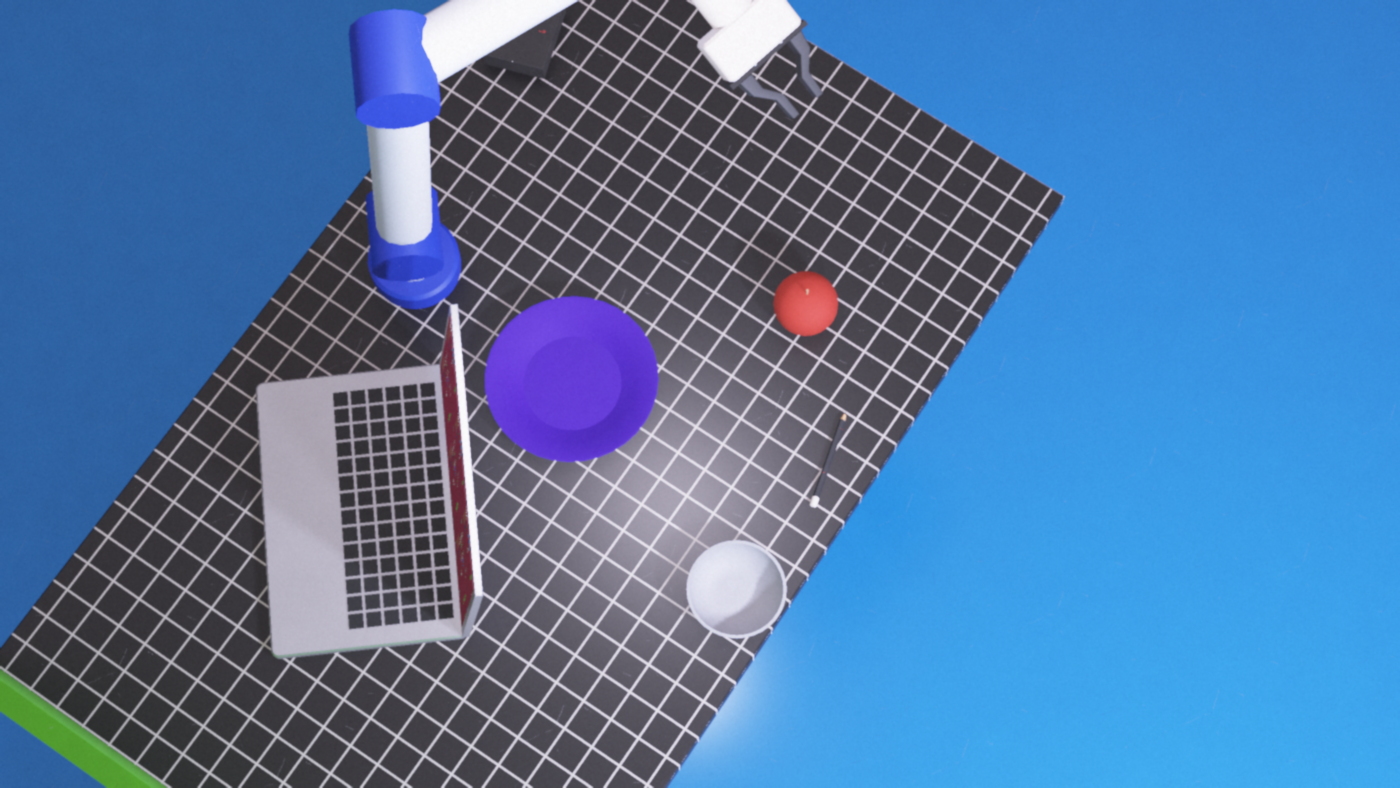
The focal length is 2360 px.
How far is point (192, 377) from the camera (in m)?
3.29
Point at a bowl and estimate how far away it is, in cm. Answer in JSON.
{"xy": [736, 589], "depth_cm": 250.8}
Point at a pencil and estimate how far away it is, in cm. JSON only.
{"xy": [828, 461], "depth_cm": 254.7}
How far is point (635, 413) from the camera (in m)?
2.55
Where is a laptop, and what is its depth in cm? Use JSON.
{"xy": [369, 507], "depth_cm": 252.7}
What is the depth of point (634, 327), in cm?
257.8
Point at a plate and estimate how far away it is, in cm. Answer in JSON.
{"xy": [571, 379], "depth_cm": 257.8}
